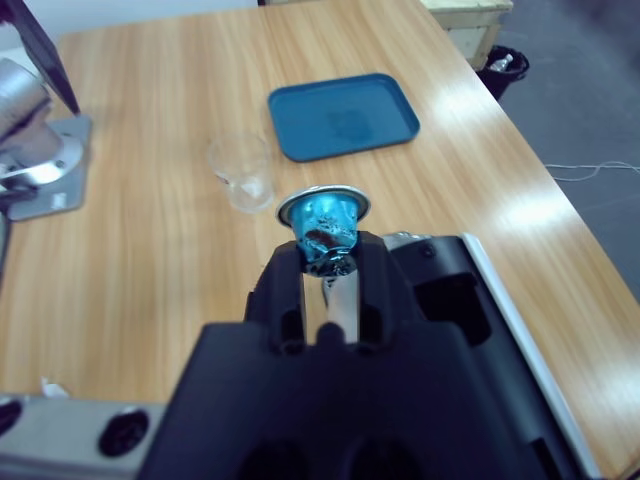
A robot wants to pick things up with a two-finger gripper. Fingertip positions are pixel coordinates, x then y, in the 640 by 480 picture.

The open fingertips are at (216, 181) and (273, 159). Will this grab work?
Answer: Yes

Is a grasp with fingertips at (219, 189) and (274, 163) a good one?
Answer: Yes

